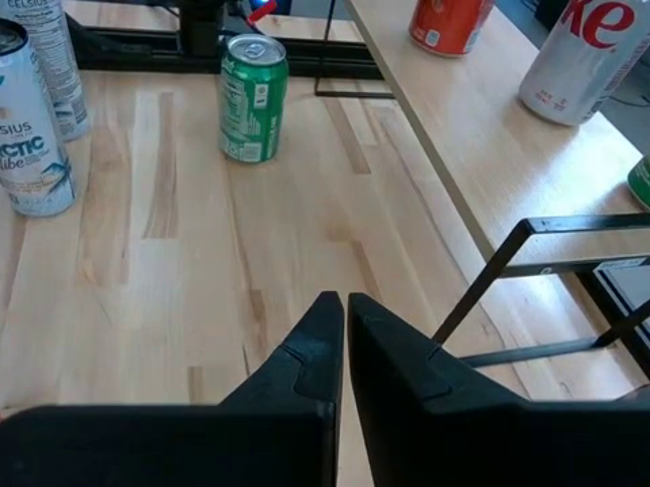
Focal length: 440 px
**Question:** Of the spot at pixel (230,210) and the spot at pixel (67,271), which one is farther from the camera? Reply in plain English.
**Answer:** For the spot at pixel (67,271) versus the spot at pixel (230,210), the deeper object is the spot at pixel (230,210).

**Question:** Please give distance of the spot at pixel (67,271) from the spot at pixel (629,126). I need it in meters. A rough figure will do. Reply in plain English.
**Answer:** The spot at pixel (67,271) and the spot at pixel (629,126) sit about 3.02 m from each other.

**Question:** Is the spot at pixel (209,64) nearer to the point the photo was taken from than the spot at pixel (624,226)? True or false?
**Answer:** False.

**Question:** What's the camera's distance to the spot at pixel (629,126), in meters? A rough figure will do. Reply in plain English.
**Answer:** The camera is separated from the spot at pixel (629,126) by 2.55 m.

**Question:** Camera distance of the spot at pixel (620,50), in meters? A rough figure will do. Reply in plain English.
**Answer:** From where the picture was taken, the spot at pixel (620,50) is about 0.32 m away.

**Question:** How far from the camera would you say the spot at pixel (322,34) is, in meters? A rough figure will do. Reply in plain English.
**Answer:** In camera coordinates, the spot at pixel (322,34) has a depth of 0.72 m.

